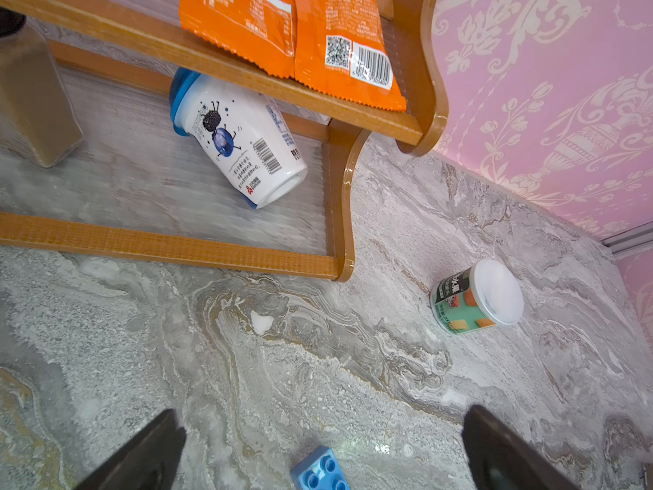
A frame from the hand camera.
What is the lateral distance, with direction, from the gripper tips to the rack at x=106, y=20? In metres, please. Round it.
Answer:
Left by 0.09 m.
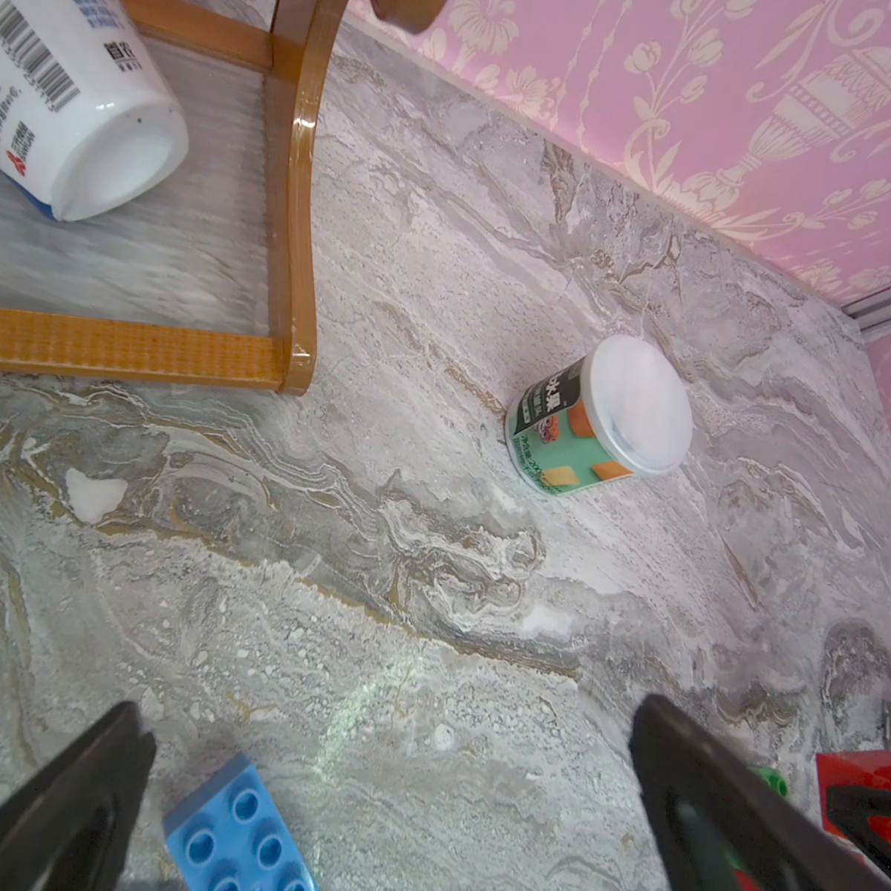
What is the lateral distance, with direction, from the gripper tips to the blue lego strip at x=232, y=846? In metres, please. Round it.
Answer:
Left by 0.05 m.
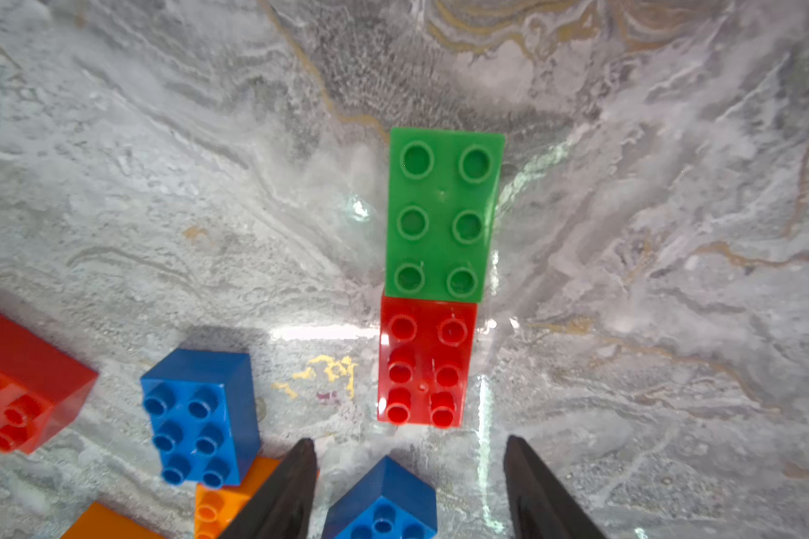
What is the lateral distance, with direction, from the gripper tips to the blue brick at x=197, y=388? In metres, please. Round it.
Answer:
Left by 0.08 m.
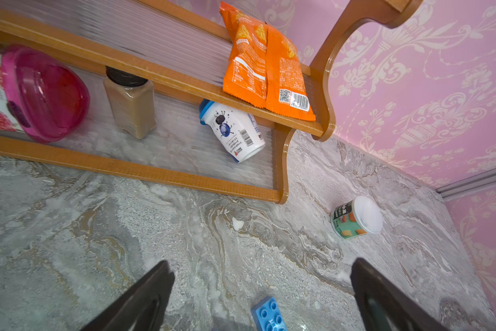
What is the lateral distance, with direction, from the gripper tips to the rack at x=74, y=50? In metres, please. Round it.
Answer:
Left by 0.17 m.
